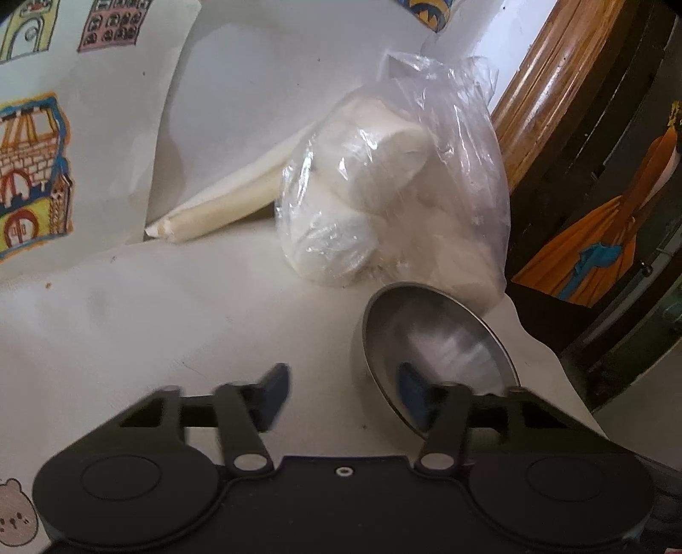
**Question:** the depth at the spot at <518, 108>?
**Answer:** 29.6 cm

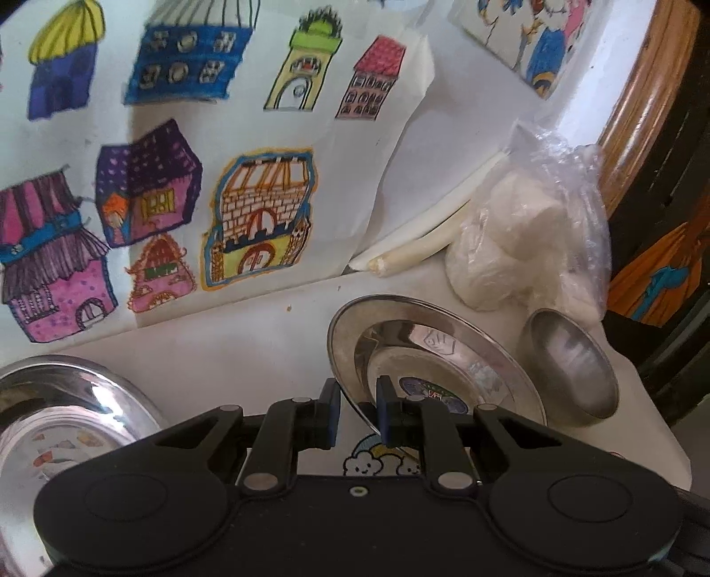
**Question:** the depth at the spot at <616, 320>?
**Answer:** 77.2 cm

